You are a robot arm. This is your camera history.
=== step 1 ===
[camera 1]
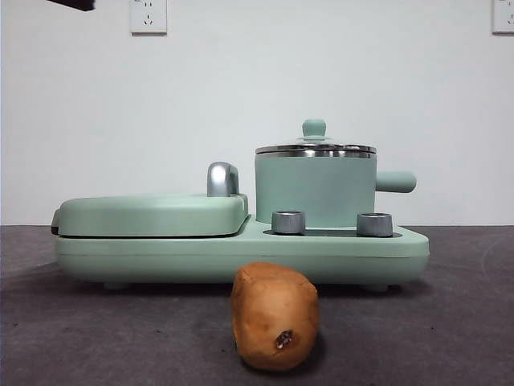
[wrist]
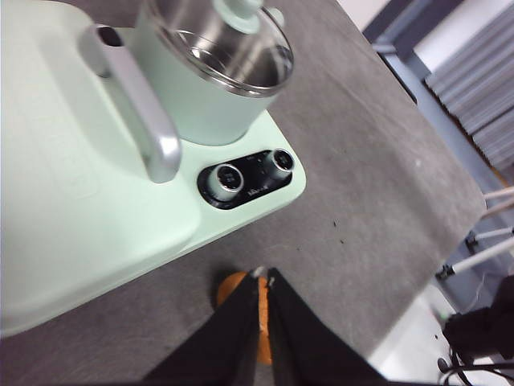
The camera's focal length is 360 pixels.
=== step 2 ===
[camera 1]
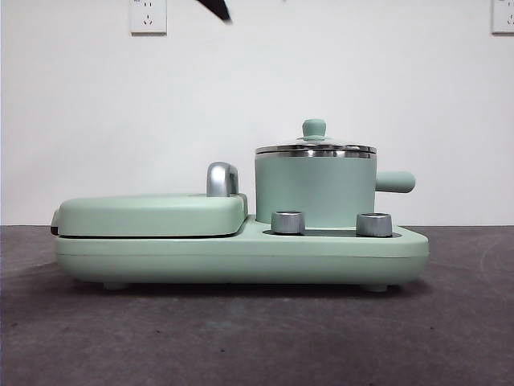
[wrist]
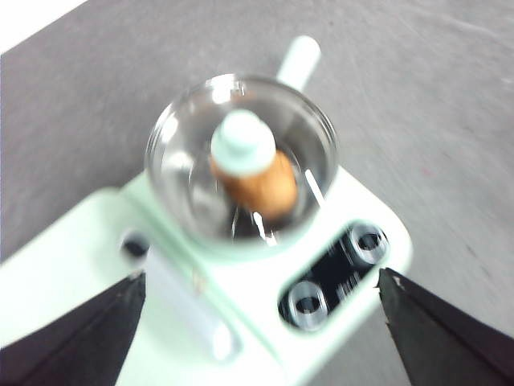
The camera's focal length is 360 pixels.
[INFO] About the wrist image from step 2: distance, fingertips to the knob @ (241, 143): 6.2in.
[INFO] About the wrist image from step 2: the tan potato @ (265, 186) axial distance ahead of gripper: 7.0in.
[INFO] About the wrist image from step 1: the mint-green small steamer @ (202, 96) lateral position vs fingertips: 2.2in to the left.
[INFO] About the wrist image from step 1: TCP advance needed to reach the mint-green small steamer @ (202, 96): 9.1in.
